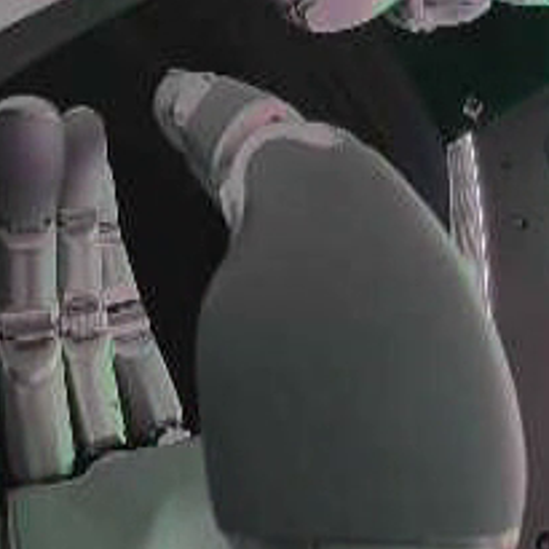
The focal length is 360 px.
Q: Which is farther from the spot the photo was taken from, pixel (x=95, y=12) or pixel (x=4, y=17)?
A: Pixel (x=95, y=12).
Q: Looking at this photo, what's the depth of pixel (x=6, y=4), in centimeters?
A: 16.7 cm.
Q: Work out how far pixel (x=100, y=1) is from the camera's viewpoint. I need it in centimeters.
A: 31.2 cm.
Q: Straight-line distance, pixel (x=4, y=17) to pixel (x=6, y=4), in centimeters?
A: 1.2 cm.
